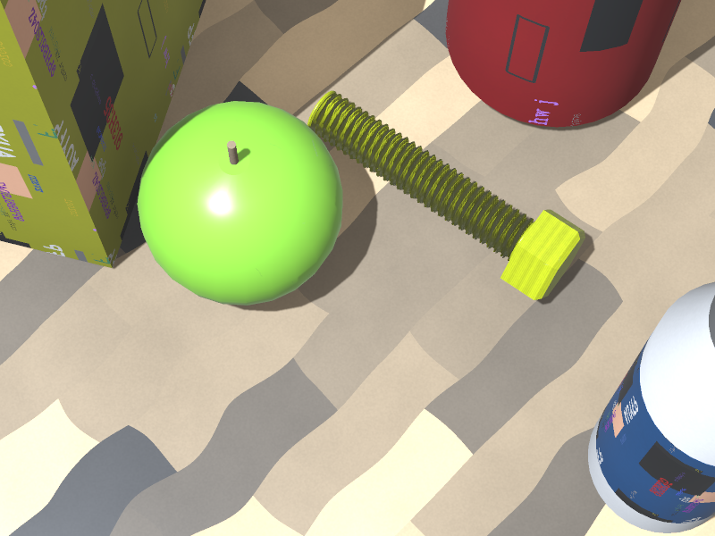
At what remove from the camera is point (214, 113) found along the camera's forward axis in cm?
40.2

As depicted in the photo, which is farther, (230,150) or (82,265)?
(82,265)

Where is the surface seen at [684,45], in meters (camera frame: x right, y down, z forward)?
(0.112, -0.076, 0.472)

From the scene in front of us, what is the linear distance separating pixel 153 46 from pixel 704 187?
0.602 feet

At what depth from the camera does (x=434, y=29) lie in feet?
1.552

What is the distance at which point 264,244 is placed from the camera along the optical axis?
39.0cm

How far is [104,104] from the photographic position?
38.7cm

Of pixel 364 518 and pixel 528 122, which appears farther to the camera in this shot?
pixel 528 122

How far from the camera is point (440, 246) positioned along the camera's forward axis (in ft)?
1.453

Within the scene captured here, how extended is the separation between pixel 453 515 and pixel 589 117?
0.137m

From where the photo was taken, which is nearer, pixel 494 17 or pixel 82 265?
pixel 494 17

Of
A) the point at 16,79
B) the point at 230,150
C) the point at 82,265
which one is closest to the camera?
the point at 16,79

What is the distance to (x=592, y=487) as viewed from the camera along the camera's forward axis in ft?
1.357

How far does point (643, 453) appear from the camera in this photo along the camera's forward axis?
358mm

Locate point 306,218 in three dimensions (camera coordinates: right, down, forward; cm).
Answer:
(-1.5, -1.4, 39.5)

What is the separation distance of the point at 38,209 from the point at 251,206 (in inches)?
2.62

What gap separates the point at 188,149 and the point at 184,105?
71 millimetres

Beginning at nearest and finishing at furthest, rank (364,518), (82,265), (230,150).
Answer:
(230,150)
(364,518)
(82,265)

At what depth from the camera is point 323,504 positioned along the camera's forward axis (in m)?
0.411

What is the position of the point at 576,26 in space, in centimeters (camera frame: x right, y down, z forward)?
(6.3, -7.0, 39.6)

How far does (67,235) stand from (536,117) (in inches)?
6.08

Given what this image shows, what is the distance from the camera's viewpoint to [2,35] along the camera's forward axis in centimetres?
31.0

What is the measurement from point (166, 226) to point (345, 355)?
0.073m
